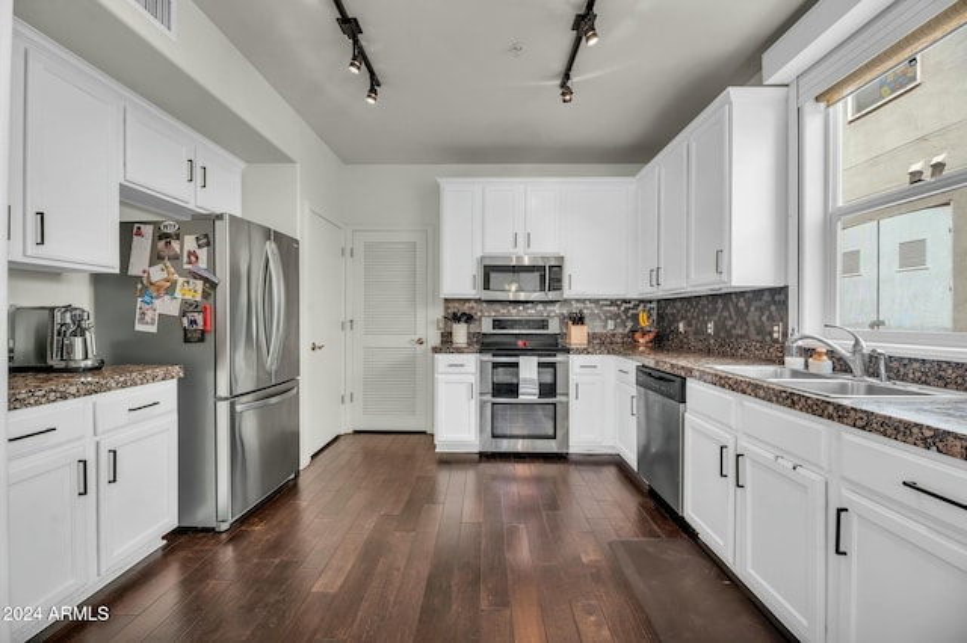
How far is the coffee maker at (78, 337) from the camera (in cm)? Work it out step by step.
Edge pixels: (72, 305), (72, 370)
Physical size ~ 29.7 cm
Size in pixels = 370 - 305 = 65 px
Focal length ~ 460 px
Distance = focal length * physical size / size in pixels = 460 * 29.7 / 65 = 210.2 cm
